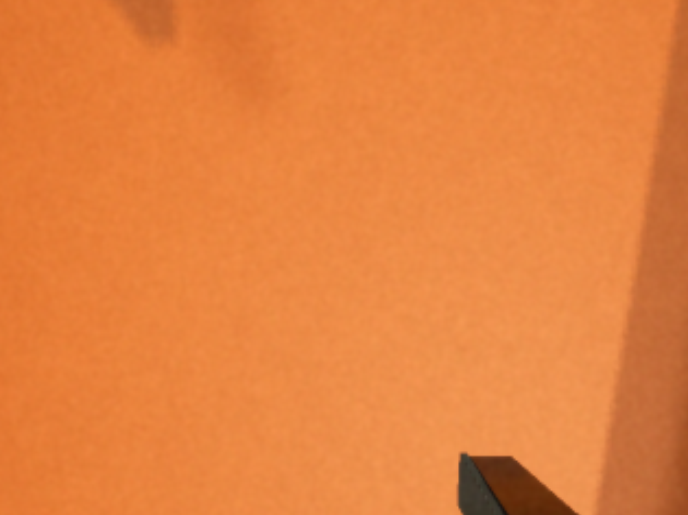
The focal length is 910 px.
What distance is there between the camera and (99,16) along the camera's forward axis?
0.593 ft

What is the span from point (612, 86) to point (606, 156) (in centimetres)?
1.4

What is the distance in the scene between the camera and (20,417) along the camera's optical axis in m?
0.20

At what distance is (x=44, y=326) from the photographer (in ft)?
0.64

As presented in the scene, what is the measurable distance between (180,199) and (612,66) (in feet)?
0.30

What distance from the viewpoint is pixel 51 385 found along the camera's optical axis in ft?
0.65

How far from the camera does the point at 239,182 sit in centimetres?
19.2

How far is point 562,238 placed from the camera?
20.2 cm

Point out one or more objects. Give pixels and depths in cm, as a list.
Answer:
- bin (306, 210): 19.5 cm

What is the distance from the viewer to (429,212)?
0.648 ft

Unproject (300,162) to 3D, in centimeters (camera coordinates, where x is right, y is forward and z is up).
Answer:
(-0.9, 19.2, 2.0)

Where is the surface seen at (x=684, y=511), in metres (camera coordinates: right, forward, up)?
(0.075, 0.220, -0.057)

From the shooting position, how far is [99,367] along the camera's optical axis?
0.20 meters
